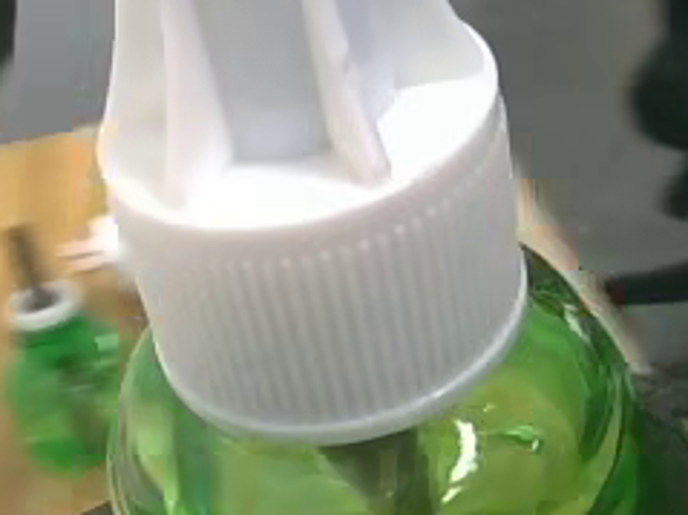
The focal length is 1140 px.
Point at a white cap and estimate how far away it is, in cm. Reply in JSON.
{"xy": [306, 165], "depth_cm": 6.7}
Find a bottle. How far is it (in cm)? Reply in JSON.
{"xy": [375, 435], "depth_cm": 7.2}
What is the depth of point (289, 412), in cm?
7.2
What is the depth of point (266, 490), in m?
0.077
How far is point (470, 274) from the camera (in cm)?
6.8
